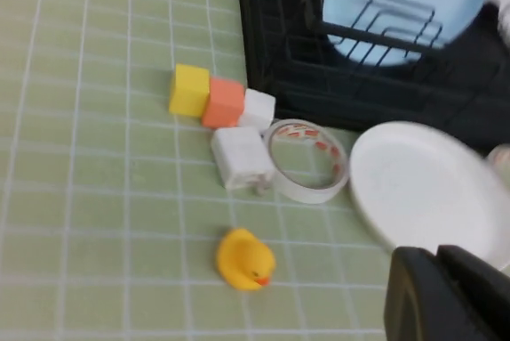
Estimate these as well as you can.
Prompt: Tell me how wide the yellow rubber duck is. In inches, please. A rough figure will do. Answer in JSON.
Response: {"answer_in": 2}

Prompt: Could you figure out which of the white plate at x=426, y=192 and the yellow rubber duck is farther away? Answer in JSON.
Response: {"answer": "white plate"}

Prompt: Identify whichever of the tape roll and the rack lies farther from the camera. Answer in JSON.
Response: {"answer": "rack"}

